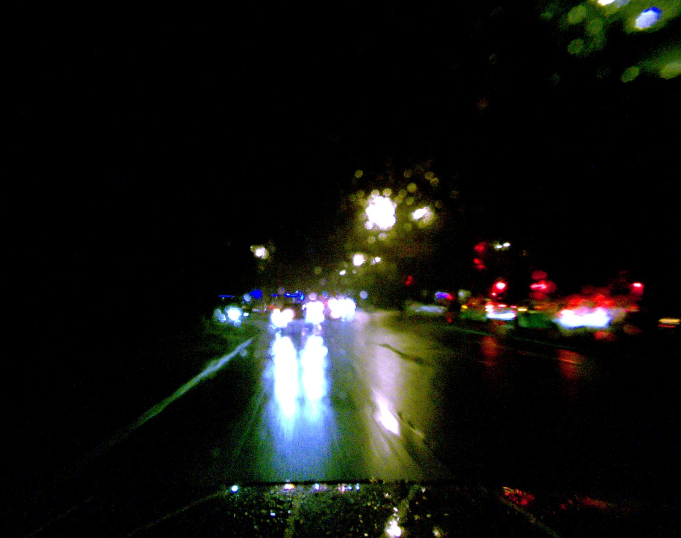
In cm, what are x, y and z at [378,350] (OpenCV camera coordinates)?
(125, 273, 1164)

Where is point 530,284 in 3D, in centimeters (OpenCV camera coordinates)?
(2061, 178, 4059)

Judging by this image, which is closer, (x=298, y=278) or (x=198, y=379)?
(x=198, y=379)

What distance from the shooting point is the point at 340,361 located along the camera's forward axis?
9610mm

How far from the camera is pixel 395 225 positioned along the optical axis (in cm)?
3021

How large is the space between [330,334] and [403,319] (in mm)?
12298

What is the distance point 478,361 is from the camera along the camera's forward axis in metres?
9.41

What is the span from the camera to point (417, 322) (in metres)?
24.5

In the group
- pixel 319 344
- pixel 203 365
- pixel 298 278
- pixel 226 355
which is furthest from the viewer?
pixel 298 278

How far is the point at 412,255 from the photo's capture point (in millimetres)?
30304

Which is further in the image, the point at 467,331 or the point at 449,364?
the point at 467,331

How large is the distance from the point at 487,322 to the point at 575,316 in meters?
7.03

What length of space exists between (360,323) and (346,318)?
22.0ft

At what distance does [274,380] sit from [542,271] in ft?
125

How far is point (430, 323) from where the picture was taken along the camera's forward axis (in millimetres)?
22109

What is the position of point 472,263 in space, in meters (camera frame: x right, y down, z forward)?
(14.49, -0.44, 40.51)

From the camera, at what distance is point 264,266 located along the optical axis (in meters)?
42.7

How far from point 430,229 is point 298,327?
1682cm

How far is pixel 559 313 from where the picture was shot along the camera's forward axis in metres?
15.2

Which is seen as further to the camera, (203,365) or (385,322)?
(385,322)

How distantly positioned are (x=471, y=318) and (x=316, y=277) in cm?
4525

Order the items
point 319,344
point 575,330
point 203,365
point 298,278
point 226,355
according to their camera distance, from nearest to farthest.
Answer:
point 203,365 → point 226,355 → point 319,344 → point 575,330 → point 298,278

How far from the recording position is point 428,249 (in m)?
30.4
